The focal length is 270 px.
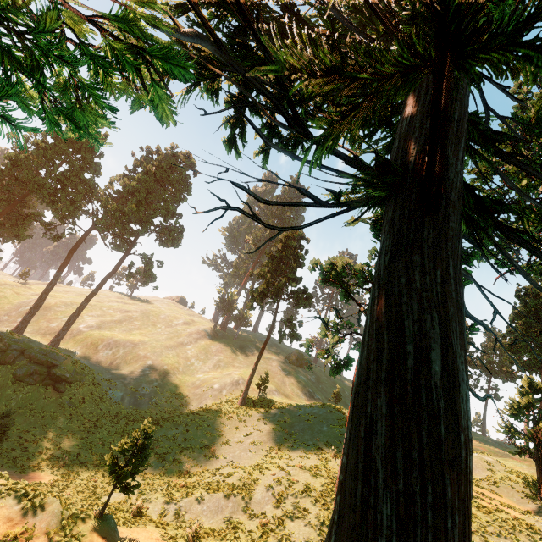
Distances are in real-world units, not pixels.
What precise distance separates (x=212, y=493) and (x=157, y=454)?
8.90 m

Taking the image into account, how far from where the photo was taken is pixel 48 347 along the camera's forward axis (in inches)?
1110

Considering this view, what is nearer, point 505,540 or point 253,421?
point 505,540

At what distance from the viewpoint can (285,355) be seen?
5997cm

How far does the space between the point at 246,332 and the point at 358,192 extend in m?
66.5

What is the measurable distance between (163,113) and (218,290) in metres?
58.8

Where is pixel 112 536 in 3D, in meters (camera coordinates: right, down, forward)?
(-6.21, 10.38, 10.59)

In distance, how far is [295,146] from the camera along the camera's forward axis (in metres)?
11.8

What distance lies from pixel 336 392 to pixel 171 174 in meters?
43.6

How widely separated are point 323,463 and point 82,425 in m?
22.3

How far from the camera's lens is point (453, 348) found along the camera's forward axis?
334 centimetres

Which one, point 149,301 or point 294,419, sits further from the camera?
point 149,301

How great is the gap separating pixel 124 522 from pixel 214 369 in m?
29.8

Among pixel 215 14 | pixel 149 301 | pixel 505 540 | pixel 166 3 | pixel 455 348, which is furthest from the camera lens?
pixel 149 301

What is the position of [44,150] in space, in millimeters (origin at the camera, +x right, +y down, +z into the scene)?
(-29153, -15530, 34875)

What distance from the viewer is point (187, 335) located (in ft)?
170

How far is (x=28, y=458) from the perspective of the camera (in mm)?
20656

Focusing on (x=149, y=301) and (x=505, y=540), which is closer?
(x=505, y=540)

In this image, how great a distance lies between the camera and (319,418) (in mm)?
27891

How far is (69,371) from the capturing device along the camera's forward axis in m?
28.1

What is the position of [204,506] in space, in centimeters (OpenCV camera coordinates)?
(-380, 1342, 1548)

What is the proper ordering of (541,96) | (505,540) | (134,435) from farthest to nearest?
(541,96) → (505,540) → (134,435)

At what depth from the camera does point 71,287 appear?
7131cm
